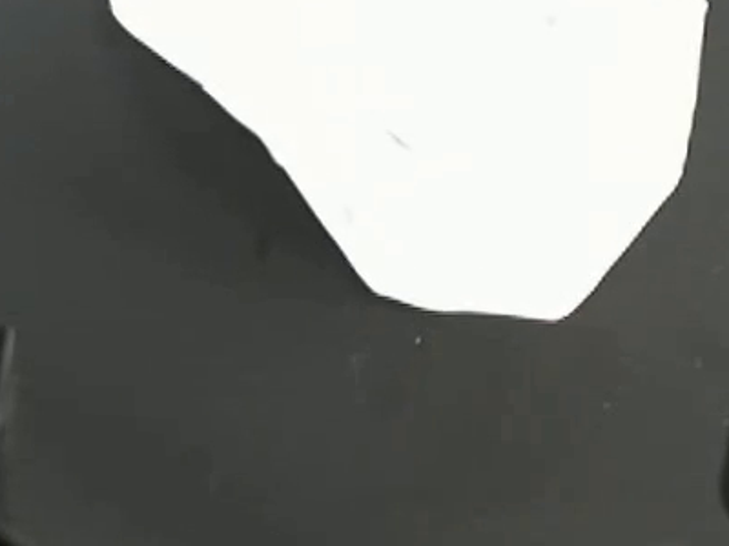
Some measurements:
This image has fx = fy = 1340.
Compute the depth of point (443,470) in camera coordinates.

~41.2 centimeters

point (179,13) or point (687,495) nearer to camera

Point (179,13)

Work out how far point (257,364) is from the camera's viewpoint.

~39.1 centimeters

Please report the distance between the lens and point (704,414).

~41.5 centimeters

What's the distance from my viewpoint to point (454,142)?

~36.4 centimeters

Guess how far point (133,392) is from the lens.

~38.9 centimeters

